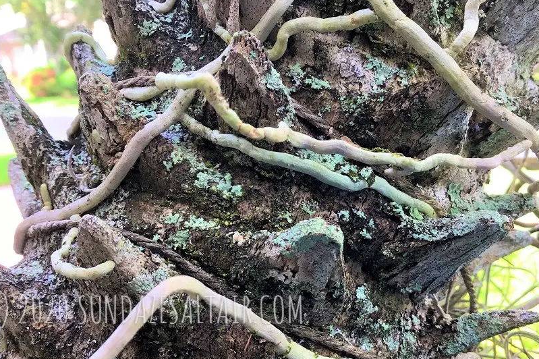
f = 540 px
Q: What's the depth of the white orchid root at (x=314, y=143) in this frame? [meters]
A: In this image, the depth of the white orchid root at (x=314, y=143) is roughly 0.162 meters.
